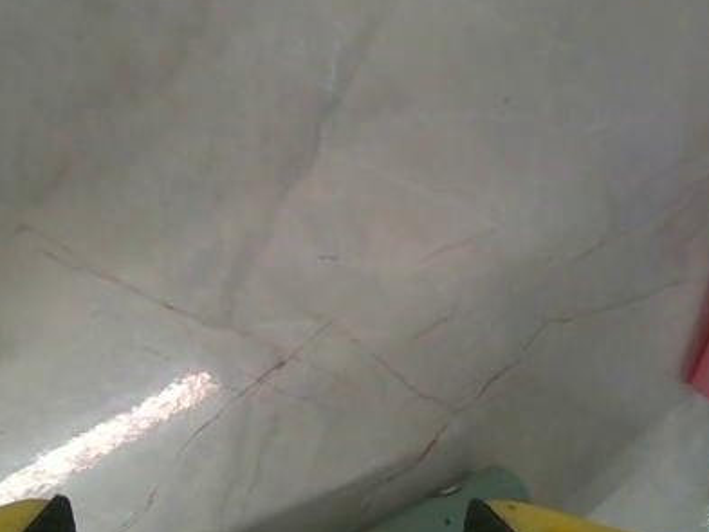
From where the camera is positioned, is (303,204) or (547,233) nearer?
(303,204)

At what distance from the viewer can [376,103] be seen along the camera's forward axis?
0.140 meters

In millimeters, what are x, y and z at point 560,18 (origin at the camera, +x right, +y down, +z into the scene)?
(46, -56, 166)

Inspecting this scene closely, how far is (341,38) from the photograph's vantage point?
132mm

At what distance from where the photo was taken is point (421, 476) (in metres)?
0.177

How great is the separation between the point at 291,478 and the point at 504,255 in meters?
0.073

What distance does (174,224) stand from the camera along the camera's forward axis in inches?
4.71

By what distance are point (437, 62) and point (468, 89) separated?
0.011 meters

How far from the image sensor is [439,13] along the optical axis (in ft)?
0.473

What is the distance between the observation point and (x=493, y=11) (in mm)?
153

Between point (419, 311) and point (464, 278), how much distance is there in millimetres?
14

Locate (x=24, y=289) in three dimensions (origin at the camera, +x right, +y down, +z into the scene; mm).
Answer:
(-52, 4, 106)

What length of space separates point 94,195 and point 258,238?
32 mm

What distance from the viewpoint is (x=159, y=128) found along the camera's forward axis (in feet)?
0.373

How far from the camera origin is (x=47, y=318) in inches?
4.32

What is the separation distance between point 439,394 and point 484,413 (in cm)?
2.0

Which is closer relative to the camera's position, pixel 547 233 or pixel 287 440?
pixel 287 440

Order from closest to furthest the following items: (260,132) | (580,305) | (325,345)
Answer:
(260,132) < (325,345) < (580,305)

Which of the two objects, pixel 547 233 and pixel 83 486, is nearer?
pixel 83 486

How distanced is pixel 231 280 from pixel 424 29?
63mm

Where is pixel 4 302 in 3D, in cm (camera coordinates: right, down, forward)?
(-5.5, 0.6, 10.5)

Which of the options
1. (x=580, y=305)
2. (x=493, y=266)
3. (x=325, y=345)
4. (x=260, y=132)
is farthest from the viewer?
(x=580, y=305)

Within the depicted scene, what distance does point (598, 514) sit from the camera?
235 mm
